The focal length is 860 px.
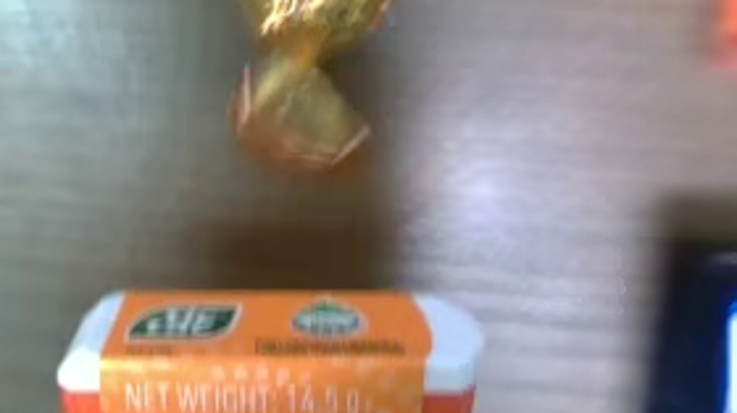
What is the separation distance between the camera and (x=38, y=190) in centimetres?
10.7

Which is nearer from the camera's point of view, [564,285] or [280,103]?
[280,103]

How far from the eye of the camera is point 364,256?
4.58 inches

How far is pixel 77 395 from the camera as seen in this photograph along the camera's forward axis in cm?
6.6

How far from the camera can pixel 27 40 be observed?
4.03 inches

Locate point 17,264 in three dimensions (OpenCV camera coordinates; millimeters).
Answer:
(-47, 8, 109)

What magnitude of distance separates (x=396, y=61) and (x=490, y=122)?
0.015m

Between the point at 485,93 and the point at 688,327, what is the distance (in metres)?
0.043

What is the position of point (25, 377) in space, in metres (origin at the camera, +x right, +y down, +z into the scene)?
(-0.048, 0.024, 0.113)

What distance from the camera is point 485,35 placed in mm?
111

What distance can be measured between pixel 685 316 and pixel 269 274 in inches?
2.25

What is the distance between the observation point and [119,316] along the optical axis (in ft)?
0.239

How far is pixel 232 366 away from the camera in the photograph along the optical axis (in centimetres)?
6.7

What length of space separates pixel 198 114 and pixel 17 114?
23 millimetres

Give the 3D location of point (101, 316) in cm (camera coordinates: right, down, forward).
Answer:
(-2.4, 1.0, 7.3)

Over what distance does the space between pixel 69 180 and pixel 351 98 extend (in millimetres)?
38

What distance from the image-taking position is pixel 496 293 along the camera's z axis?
12.1cm

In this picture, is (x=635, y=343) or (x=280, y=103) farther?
(x=635, y=343)

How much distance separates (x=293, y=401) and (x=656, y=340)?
0.243ft

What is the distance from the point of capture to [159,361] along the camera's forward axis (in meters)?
0.066
